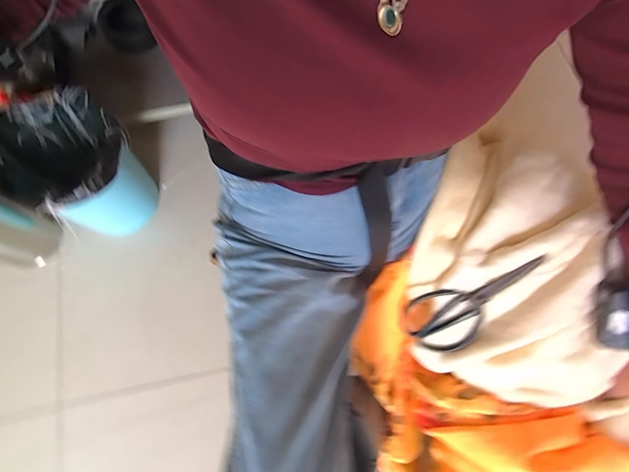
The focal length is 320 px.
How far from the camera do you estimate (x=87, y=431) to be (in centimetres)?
70.1

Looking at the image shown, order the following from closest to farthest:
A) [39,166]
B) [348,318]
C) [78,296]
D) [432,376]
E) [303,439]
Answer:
[303,439] → [348,318] → [432,376] → [39,166] → [78,296]

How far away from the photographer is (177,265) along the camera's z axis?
32.32 inches

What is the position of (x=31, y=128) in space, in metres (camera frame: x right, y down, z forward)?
(-0.601, -0.227, 0.651)

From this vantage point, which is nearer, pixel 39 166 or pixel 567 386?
pixel 567 386

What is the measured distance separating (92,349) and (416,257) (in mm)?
798

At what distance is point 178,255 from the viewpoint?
82.9 centimetres

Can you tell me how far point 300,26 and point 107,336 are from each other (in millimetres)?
859

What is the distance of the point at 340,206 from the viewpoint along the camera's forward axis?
35.1 centimetres

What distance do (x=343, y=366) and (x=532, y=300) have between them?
9.59 inches

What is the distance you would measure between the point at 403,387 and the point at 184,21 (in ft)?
2.048

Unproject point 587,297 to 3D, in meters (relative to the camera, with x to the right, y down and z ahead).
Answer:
(0.303, 0.069, 0.369)

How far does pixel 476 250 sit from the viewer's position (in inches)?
15.72

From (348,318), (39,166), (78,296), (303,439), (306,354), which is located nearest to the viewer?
(303,439)

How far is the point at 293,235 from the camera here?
0.381 m

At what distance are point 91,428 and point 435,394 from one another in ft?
2.485

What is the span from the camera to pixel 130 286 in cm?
78.1

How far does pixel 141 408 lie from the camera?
72.4cm

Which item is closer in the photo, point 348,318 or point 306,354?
point 306,354

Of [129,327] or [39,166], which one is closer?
[39,166]

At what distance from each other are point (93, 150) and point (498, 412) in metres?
0.951

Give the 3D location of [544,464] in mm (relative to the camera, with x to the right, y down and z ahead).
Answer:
(288, 288, 410)

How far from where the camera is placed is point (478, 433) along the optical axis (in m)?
0.470
